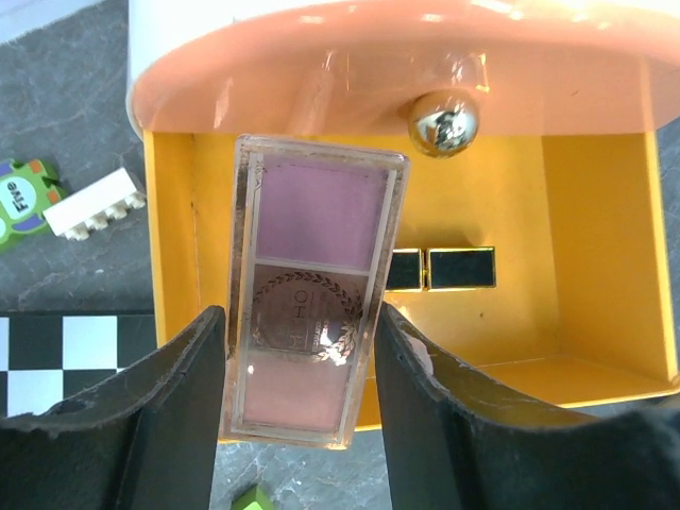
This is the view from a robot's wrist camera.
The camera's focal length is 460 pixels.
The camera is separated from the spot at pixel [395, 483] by 109 millimetres.
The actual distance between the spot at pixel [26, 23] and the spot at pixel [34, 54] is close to 26 millimetres.
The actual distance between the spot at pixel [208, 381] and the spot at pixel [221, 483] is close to 282 millimetres.
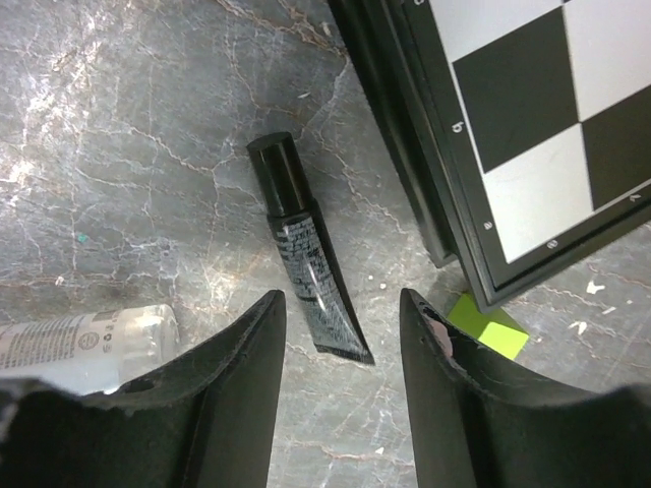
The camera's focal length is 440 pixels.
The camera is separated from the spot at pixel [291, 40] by 140 millimetres.
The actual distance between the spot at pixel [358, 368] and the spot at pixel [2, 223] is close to 149 millimetres.
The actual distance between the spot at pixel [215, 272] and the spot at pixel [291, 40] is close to 87 millimetres.
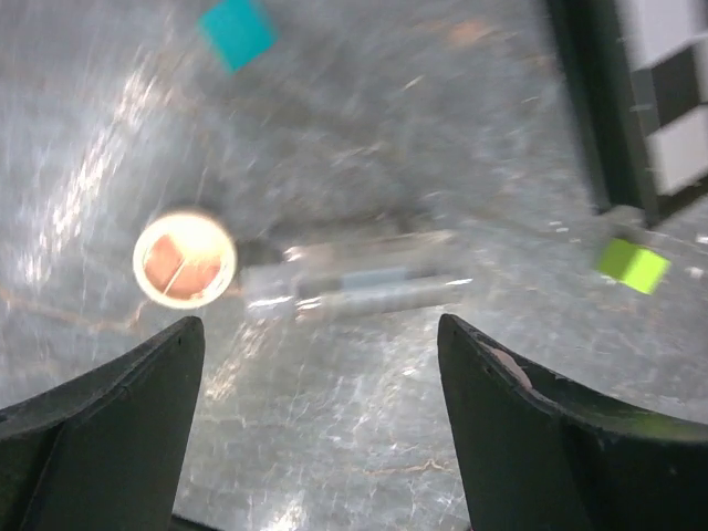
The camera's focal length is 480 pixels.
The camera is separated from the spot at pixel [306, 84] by 240 millimetres.
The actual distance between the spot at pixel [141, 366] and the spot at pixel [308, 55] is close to 187 millimetres.
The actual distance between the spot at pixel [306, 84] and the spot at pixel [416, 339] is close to 166 millimetres.
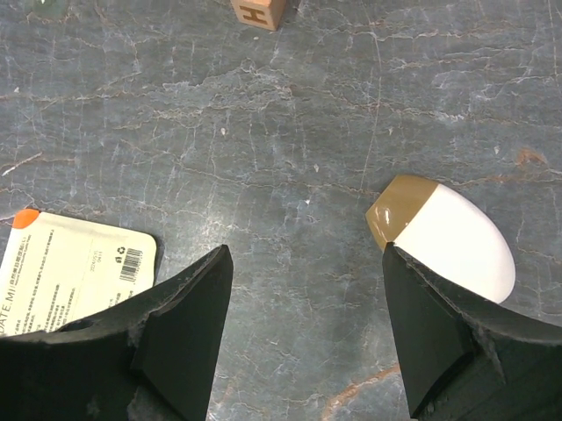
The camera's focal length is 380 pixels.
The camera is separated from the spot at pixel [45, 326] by 275 millimetres.
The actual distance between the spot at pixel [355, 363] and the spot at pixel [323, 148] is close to 146 millimetres.
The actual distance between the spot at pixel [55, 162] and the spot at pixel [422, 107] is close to 271 millimetres.
